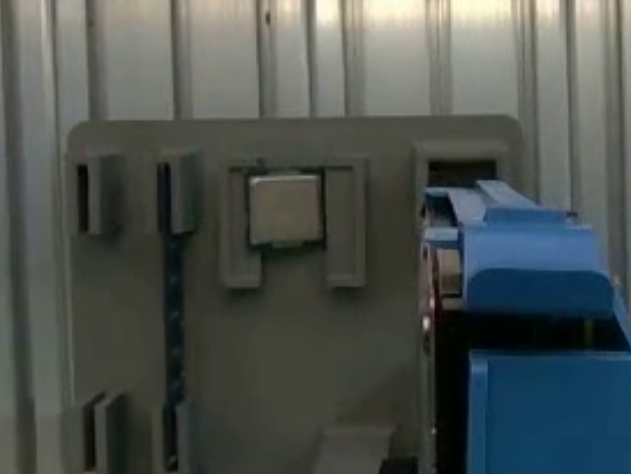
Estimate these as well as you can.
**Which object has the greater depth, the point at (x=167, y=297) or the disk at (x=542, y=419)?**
The point at (x=167, y=297).

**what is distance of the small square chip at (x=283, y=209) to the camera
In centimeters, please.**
About 41.5 cm.

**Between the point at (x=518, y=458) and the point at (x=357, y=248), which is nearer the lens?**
The point at (x=518, y=458).

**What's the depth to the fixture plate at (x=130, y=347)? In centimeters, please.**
About 44.0 cm.

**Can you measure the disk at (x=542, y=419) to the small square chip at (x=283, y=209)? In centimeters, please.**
About 31.5 cm.

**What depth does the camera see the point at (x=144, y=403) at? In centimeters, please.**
About 44.1 cm.

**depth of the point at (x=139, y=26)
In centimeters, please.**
About 43.3 cm.

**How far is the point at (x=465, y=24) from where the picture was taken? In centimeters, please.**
About 41.2 cm.

